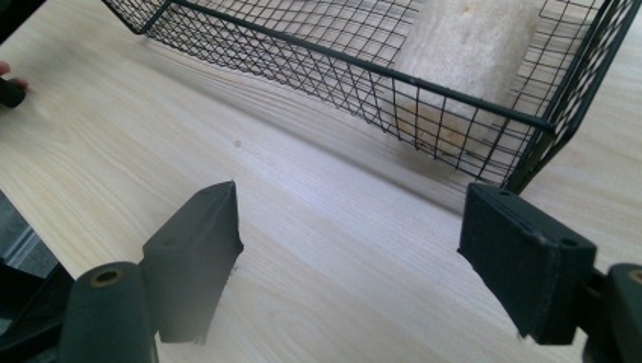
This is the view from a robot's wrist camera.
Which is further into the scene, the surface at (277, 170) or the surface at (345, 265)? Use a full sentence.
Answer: Of the surface at (277, 170) and the surface at (345, 265), the one farther from the camera is the surface at (277, 170).
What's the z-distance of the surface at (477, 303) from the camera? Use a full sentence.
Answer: The distance from the camera to the surface at (477, 303) is 0.170 m.
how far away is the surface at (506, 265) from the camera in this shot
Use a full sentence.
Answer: In this image, the depth of the surface at (506, 265) is roughly 0.079 m.
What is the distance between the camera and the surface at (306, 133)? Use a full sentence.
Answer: The surface at (306, 133) has a depth from the camera of 0.237 m.
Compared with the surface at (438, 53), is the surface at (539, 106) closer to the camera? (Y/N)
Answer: N
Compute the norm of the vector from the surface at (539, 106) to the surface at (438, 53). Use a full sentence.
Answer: A straight line from the surface at (539, 106) to the surface at (438, 53) would be 0.084 m long.
